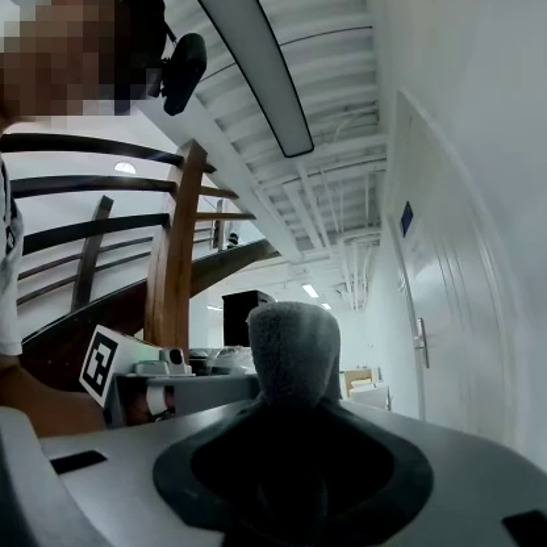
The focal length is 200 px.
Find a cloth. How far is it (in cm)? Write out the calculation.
Position in the image: (293, 347)
Endpoints: (293, 301), (293, 406)
Size in the image = 406 - 301 = 105 px
Real size ~ 5.1 cm
Depth = focal length * real size / size in the image = 200 * 5.1 / 105 = 9.7 cm
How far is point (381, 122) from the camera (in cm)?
109.1
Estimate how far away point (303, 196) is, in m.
1.78
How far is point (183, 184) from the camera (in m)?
0.94
